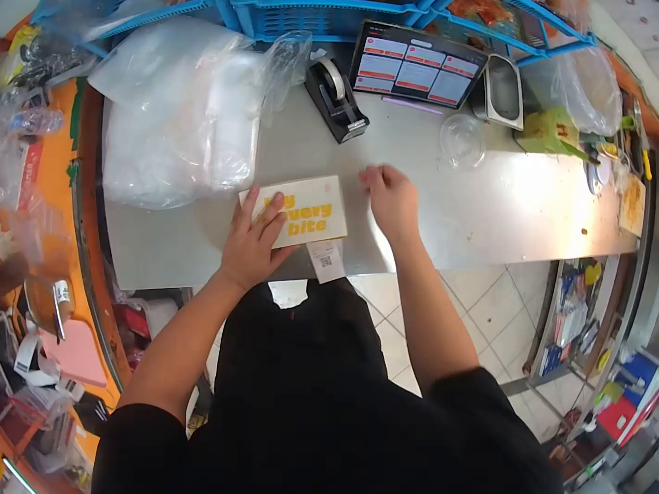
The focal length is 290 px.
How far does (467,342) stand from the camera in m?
0.367

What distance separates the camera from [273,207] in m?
0.483

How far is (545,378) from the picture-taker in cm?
171.6

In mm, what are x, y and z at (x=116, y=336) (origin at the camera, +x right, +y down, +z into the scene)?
(-633, 253, 637)

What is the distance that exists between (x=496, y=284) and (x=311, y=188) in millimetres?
1690

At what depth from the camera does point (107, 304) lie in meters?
0.602

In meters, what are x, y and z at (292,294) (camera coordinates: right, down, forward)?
(-0.190, 0.245, 1.441)

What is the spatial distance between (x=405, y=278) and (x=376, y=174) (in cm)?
16.5

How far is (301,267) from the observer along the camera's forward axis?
1.872 feet

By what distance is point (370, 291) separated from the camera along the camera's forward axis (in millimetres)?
1538

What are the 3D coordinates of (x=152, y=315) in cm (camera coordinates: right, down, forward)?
(-75.2, 27.8, 101.1)

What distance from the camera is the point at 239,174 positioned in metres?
0.494

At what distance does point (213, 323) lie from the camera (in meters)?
0.409

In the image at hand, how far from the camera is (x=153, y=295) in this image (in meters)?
1.073

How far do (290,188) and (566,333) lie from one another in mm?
2305
